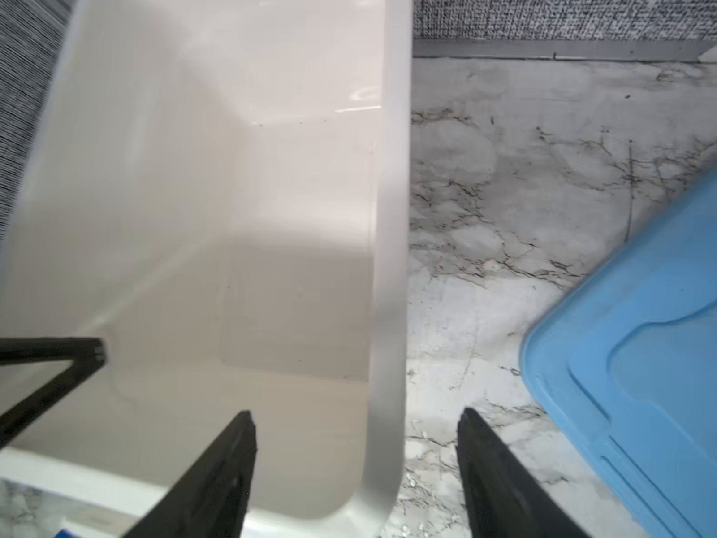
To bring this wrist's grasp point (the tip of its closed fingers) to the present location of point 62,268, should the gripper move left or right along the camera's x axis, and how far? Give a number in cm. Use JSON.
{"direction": "left", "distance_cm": 19.5}

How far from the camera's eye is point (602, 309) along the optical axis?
0.232m

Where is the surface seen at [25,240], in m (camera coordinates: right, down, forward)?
(-0.205, -0.016, 0.179)

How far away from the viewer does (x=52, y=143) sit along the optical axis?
0.191 m

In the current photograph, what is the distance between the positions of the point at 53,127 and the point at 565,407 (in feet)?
1.312

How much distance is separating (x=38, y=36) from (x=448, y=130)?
0.638 m

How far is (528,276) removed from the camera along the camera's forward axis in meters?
0.263

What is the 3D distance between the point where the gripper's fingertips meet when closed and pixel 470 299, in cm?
20.2

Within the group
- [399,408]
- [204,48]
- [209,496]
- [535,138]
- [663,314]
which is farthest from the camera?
[535,138]

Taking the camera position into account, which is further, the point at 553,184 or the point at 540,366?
the point at 553,184

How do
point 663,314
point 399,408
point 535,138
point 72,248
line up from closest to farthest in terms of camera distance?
point 399,408, point 72,248, point 663,314, point 535,138

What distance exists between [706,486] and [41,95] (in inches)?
34.17

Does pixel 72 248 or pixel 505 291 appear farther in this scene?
pixel 505 291

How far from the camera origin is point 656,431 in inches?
8.42

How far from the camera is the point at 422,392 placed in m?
0.262

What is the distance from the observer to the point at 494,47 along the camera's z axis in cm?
32.1

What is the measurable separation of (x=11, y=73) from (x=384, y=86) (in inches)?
24.99

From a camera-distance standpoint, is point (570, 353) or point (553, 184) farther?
point (553, 184)

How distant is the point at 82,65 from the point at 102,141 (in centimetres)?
4.9

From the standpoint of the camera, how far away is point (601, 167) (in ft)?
0.872

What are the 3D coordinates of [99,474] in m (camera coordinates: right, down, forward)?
(-0.112, 0.083, 0.130)

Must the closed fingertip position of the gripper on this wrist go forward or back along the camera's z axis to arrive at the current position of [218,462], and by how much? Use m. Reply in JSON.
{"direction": "back", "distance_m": 0.023}

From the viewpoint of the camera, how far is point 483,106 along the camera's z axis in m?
0.302

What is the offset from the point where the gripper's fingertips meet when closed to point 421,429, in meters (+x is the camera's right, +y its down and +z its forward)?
(0.055, 0.078, 0.161)

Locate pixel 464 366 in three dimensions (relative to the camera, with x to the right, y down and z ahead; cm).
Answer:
(8.8, 7.7, 25.9)

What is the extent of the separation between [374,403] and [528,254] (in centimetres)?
21.5

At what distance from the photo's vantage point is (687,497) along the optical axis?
8.08 inches
